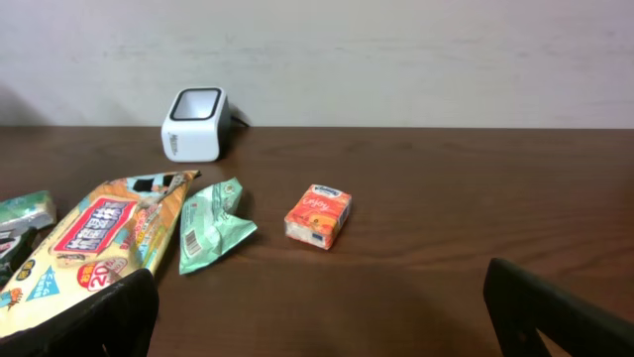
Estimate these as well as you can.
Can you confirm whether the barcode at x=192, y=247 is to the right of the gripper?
no
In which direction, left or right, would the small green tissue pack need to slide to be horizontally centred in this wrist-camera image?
right
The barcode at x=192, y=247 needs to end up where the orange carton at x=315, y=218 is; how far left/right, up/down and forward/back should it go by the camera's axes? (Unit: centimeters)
right by 11.9 cm / up by 2.5 cm / forward by 2.2 cm
